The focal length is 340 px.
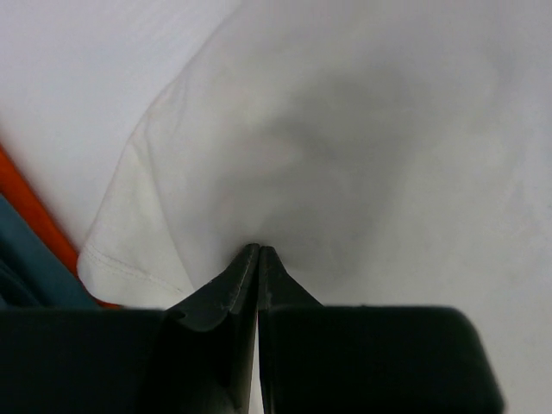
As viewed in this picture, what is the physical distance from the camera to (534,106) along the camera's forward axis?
10.8 centimetres

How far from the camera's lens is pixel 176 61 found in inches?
4.75

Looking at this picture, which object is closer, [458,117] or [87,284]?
[458,117]

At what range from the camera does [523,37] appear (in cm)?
10.2

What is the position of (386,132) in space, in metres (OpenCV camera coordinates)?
(0.040, -0.028, 0.117)

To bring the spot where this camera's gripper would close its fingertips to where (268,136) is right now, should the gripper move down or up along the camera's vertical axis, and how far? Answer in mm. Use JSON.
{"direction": "up", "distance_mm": 45}

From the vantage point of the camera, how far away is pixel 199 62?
120 millimetres

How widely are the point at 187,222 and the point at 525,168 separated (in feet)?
0.43

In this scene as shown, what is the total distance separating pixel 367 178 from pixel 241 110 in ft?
0.17

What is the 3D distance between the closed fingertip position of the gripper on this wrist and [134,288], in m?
0.06

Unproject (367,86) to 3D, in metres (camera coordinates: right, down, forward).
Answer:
(0.032, -0.042, 0.113)

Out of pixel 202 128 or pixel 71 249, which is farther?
pixel 71 249

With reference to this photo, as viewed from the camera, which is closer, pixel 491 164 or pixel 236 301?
pixel 236 301

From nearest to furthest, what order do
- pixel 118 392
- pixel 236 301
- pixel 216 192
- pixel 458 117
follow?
pixel 118 392 → pixel 236 301 → pixel 458 117 → pixel 216 192

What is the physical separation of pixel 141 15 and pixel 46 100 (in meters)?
0.06

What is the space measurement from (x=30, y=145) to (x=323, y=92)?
0.415 feet

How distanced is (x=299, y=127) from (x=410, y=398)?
10.6cm

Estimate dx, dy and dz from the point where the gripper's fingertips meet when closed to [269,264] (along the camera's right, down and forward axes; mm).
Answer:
(5, 1, -36)

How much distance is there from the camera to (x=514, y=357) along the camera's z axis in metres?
0.15

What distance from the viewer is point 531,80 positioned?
0.11m

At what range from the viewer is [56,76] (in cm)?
13.1

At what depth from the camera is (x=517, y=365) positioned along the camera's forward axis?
0.486ft

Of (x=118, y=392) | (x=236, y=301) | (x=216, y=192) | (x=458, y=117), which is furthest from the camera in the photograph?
(x=216, y=192)

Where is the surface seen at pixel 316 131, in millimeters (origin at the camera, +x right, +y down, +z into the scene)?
(16, -29, 122)

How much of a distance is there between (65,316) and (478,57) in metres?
0.13

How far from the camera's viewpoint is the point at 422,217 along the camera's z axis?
12.8 cm

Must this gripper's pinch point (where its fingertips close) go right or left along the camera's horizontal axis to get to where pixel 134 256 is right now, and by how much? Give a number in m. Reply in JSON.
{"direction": "left", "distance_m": 0.058}
